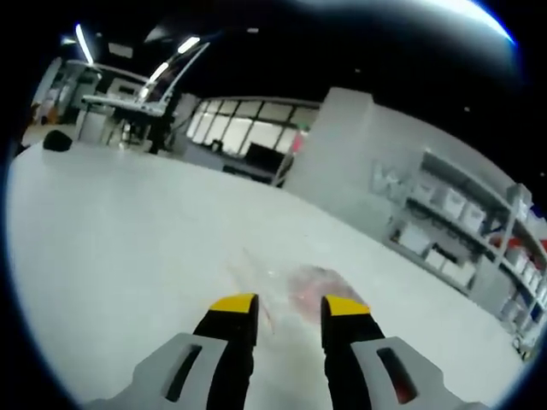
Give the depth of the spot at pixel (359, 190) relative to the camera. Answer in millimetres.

2324 millimetres

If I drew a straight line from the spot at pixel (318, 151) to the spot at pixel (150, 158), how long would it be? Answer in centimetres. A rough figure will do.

251 centimetres

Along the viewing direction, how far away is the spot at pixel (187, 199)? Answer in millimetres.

274 millimetres

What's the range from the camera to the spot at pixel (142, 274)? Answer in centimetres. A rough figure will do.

10 centimetres

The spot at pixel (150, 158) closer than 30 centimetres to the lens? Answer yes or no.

no

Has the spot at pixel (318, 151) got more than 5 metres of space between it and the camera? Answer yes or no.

no

